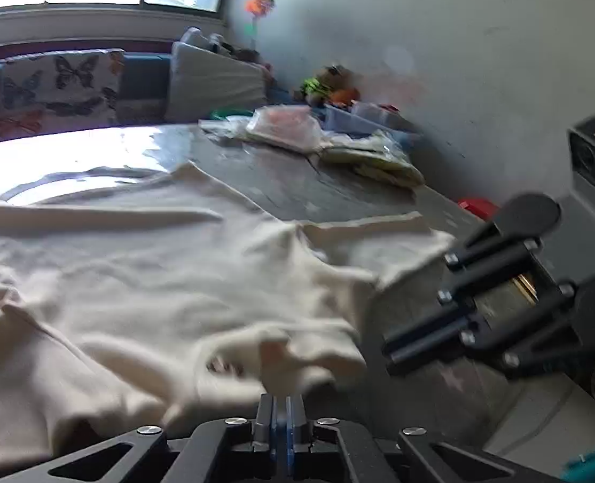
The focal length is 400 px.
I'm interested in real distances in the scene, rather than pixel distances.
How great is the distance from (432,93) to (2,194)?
1.868 metres

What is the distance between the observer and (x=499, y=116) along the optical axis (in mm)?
1578

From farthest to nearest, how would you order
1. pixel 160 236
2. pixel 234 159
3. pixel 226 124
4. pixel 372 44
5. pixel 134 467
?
pixel 372 44 > pixel 226 124 > pixel 234 159 > pixel 160 236 > pixel 134 467

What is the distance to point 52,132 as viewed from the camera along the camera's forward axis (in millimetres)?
1469

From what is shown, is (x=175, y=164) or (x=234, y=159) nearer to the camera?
(x=175, y=164)

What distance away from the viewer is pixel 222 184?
0.469 metres

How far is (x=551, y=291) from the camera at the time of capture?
0.189 metres

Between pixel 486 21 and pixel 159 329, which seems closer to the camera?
pixel 159 329

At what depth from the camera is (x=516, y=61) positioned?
145.5 centimetres

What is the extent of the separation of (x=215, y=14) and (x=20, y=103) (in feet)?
6.095

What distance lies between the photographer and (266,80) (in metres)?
2.377

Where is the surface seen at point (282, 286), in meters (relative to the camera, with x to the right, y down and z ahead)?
(-0.012, 0.036, 0.313)

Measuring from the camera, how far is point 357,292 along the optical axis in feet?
0.985

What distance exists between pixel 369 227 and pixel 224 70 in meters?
1.912

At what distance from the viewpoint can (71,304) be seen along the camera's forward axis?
239 mm

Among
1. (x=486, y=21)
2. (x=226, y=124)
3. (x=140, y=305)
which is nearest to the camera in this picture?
(x=140, y=305)

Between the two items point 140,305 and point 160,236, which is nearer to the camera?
point 140,305

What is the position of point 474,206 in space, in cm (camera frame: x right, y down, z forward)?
(69.6, -15.9, 147.3)

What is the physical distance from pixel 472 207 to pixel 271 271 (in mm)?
1346

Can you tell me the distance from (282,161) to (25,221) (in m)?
0.412

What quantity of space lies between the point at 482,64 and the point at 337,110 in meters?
0.733

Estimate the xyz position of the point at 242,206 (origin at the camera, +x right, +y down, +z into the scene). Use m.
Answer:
(-0.061, -0.039, 0.444)

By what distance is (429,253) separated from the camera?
443 millimetres
